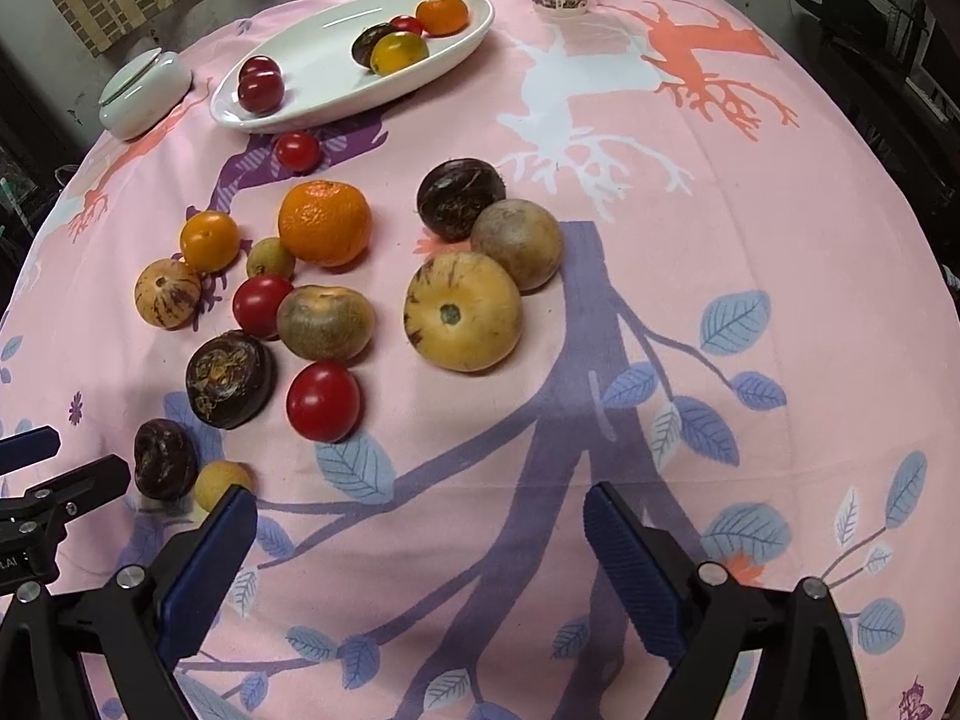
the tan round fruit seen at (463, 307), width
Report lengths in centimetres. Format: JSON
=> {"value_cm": 4.4}
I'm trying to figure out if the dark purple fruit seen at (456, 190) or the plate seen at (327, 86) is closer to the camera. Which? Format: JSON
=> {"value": "dark purple fruit"}
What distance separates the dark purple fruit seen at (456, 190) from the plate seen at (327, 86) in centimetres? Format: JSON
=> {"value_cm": 21.6}
